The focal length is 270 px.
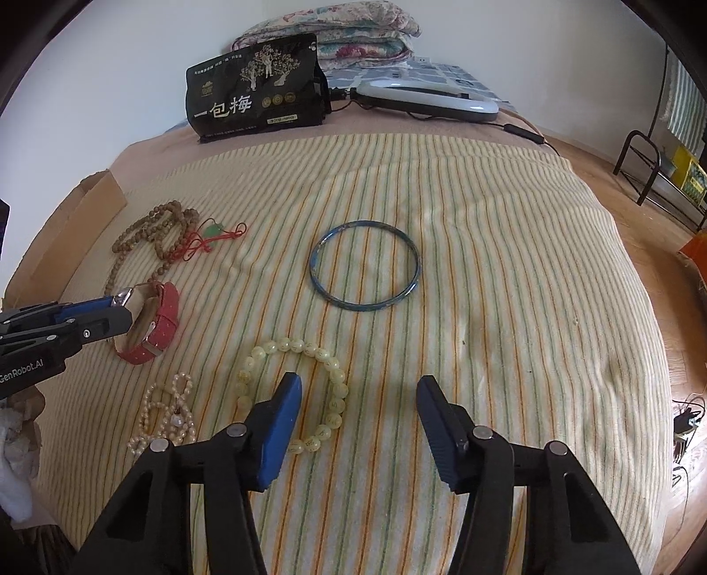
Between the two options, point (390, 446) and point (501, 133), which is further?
point (501, 133)

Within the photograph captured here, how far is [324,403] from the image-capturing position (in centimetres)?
12.6

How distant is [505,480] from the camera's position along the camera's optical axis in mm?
51

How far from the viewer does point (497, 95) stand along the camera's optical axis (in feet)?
1.736

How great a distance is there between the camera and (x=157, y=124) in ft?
1.770

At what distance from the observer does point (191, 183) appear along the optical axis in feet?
0.854

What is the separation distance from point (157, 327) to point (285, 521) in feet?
0.434

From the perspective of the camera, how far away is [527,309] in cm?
14.3

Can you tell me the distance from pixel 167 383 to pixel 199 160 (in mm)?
311

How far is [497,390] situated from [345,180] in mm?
201

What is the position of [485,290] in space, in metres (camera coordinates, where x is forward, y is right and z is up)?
(0.152, 0.079, 0.010)

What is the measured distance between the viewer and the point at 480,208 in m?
0.190

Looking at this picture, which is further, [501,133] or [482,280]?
[501,133]

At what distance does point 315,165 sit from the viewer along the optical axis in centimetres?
24.0

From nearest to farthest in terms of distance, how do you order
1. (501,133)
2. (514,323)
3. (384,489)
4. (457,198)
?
(384,489)
(514,323)
(457,198)
(501,133)

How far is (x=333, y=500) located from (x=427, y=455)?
47 millimetres

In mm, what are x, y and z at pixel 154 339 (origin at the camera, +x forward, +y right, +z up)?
(135, -126, -20)
